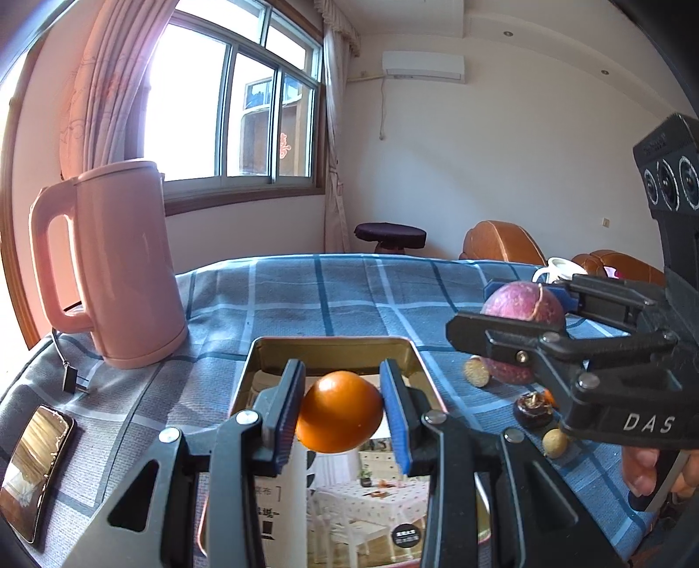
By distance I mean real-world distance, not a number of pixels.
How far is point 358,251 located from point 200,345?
2382 mm

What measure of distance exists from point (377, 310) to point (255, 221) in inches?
53.64

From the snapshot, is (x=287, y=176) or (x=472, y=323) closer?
(x=472, y=323)

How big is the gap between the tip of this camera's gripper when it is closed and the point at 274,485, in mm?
105

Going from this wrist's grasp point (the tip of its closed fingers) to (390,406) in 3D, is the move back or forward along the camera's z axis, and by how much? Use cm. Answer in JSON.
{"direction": "back", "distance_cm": 3.6}

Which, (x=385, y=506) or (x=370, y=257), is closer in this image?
(x=385, y=506)

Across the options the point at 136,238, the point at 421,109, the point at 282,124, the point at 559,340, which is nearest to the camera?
the point at 559,340

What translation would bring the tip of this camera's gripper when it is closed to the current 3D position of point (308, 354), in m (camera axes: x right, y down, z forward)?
(-0.032, 0.018, 0.120)

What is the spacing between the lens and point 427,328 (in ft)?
1.164

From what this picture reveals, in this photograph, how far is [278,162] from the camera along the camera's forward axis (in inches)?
65.83

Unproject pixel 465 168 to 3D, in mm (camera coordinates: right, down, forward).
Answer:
(1142, -1203, 2064)

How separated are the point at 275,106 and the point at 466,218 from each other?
6.228 ft

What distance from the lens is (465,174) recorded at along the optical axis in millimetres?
2085

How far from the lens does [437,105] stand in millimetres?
1904

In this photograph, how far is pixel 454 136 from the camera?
6.485ft

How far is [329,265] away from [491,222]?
144.9cm

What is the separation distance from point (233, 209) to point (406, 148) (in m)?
1.752

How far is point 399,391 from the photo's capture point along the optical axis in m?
0.093

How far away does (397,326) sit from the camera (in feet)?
1.140

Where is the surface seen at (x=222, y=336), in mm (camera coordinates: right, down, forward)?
(-148, 47, 307)

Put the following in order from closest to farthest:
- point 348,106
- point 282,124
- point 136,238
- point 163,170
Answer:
point 136,238, point 163,170, point 282,124, point 348,106

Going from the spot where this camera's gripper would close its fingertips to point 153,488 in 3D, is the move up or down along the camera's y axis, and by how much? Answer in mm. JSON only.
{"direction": "down", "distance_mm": 17}

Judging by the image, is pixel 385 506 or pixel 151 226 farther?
pixel 151 226

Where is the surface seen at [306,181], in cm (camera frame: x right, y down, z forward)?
(-30.4, -100.1, 210.6)

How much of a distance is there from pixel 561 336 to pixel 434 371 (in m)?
0.209

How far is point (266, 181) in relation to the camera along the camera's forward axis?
165.6 centimetres

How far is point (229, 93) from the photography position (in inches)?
41.27
